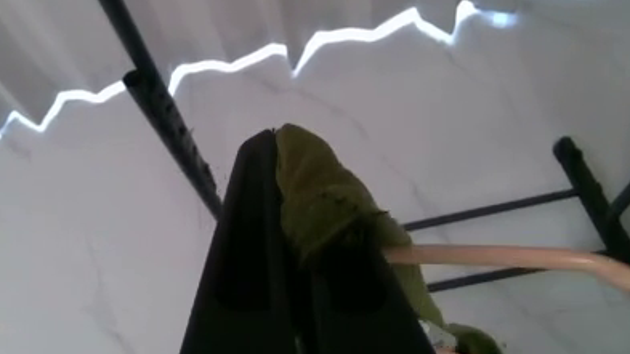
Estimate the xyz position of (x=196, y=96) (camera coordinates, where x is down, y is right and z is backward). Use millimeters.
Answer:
(-231, -338, -1456)

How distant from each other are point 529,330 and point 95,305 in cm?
94.0

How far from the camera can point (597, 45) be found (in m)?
1.40

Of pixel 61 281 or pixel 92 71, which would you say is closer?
pixel 61 281

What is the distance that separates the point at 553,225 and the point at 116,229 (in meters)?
1.01

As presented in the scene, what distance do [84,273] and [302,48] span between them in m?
0.84

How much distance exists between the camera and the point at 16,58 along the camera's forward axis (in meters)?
1.33

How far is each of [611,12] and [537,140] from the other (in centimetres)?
44.9

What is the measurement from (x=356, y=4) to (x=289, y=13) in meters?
0.19

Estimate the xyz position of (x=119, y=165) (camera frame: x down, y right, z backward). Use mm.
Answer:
(-30, -535, -1369)

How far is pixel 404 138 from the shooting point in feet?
4.34

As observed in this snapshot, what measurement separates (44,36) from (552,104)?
4.284 ft

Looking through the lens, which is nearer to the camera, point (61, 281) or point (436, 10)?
point (61, 281)

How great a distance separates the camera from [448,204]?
1.23m

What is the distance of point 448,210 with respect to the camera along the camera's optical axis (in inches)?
48.11

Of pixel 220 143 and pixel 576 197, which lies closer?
pixel 576 197

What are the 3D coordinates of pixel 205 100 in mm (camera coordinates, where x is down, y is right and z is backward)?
(-220, -307, -1447)

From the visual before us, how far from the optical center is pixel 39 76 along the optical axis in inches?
55.59

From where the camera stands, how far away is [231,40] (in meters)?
1.43

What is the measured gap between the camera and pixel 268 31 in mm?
1403

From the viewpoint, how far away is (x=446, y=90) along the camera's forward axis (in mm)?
1379
